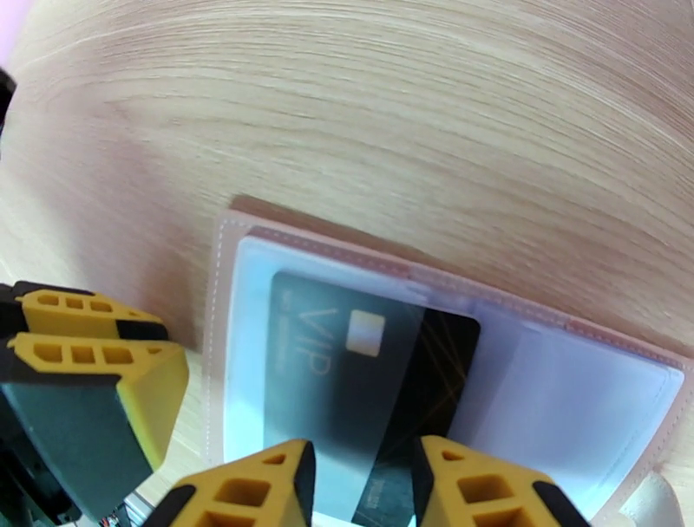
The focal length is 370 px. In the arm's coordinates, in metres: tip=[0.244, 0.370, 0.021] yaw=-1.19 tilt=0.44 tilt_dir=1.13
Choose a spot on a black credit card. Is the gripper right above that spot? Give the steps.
Black credit card: pixel (367, 370)
Going straight down, the gripper lands at: (375, 436)
Offset right in the image ~ -0.002 m
Offset up in the image ~ 0.021 m
Image right, in the arm's axes = (cos(yaw), sin(yaw)) = (cos(-1.19), sin(-1.19)) = (0.372, -0.928)
Image up, in the arm's axes = (-sin(yaw), cos(yaw)) = (0.928, 0.372)
Move = offset right * image right + offset up * image up = -0.002 * (0.372, -0.928) + 0.021 * (0.928, 0.372) = (0.019, 0.010) m
Goal = tip + move = (0.244, 0.370) + (0.019, 0.010) = (0.263, 0.380) m
Length of the move = sqrt(0.019**2 + 0.010**2) = 0.021 m
Lined up (within 0.02 m)? 0.021 >= 0.02, so no
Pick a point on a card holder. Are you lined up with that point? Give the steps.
Card holder: pixel (567, 398)
Going straight down, the gripper lands at: (375, 436)
Offset right in the image ~ 0.054 m
Offset up in the image ~ 0.014 m
Image right, in the arm's axes = (cos(yaw), sin(yaw)) = (cos(-1.19), sin(-1.19)) = (0.372, -0.928)
Image up, in the arm's axes = (-sin(yaw), cos(yaw)) = (0.928, 0.372)
Move = offset right * image right + offset up * image up = 0.054 * (0.372, -0.928) + 0.014 * (0.928, 0.372) = (0.033, -0.045) m
Goal = tip + move = (0.244, 0.370) + (0.033, -0.045) = (0.277, 0.325) m
Length of the move = sqrt(0.033**2 + (-0.045)**2) = 0.056 m
Lined up (within 0.02 m)? 0.056 >= 0.02, so no
